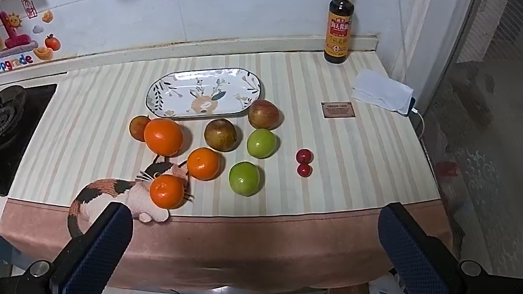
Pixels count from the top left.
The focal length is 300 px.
- In comparison with the empty flowered oval plate @ [162, 96], is the folded white cloth @ [382, 89] positioned left or right in the photo?
A: right
B: left
- A: right
- Choose right or left: which side of the empty flowered oval plate @ [162, 96] is the soy sauce bottle on in the image?
A: left
B: right
- B: right
- Which direction, right or left, gets the folded white cloth @ [382, 89] over to the largest?
A: left
B: right
- A: left
